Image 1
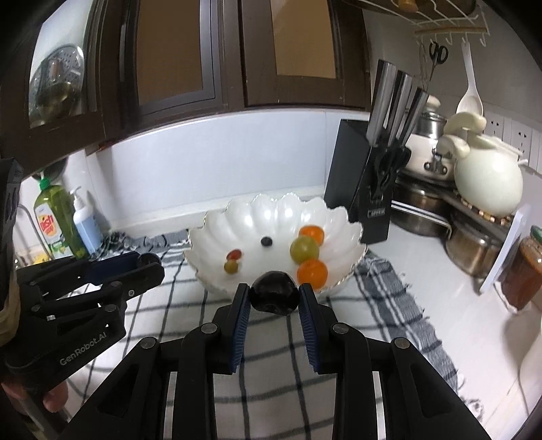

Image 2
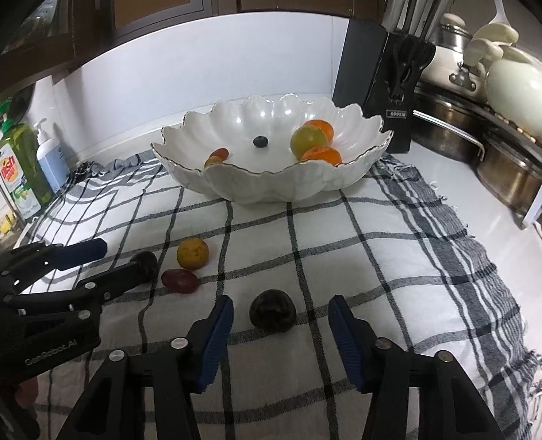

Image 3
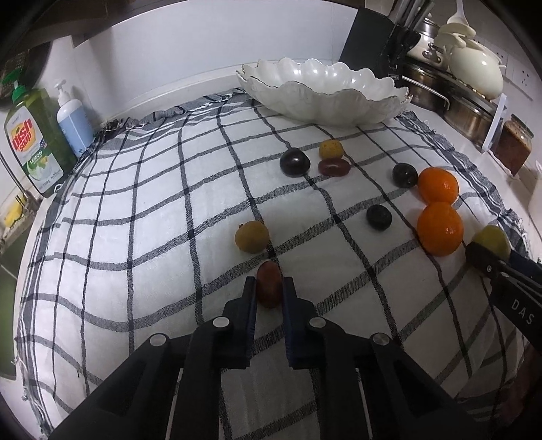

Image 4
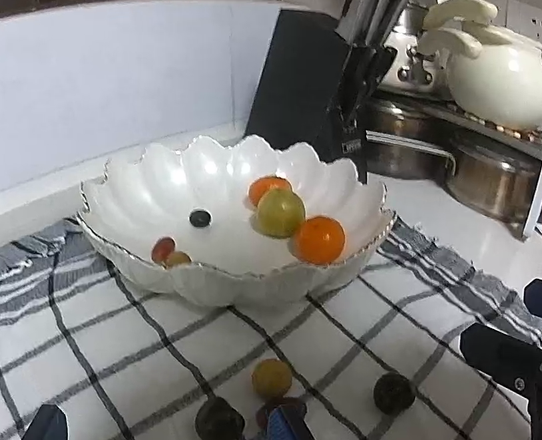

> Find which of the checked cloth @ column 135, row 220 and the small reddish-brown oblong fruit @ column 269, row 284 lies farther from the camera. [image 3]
The checked cloth
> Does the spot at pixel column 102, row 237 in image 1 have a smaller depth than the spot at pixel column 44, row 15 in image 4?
No
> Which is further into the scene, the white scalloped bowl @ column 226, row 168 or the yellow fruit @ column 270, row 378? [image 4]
The white scalloped bowl
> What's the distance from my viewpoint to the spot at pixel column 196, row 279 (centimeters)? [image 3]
13.6 cm
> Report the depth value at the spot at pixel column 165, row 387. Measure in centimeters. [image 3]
4.6 cm
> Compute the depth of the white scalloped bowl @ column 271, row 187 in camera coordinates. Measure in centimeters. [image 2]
17.4 cm
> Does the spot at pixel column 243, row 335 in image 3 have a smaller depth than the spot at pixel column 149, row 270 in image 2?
Yes
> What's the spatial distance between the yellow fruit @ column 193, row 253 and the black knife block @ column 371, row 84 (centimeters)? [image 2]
31.3 cm
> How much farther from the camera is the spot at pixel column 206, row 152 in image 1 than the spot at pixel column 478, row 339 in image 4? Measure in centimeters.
26.2 cm
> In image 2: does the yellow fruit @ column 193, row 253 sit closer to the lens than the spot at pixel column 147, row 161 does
Yes
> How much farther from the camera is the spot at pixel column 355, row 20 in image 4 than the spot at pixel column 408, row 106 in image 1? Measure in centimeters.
17.1 cm
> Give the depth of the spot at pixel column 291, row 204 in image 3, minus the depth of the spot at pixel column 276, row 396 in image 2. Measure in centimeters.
7.2 cm
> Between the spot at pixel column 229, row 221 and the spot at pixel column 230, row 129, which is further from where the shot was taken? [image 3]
The spot at pixel column 230, row 129
